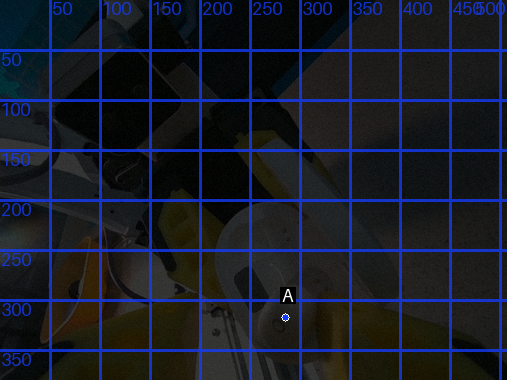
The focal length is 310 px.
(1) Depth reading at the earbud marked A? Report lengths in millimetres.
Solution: 88 mm
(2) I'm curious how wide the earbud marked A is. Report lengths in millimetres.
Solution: 20 mm
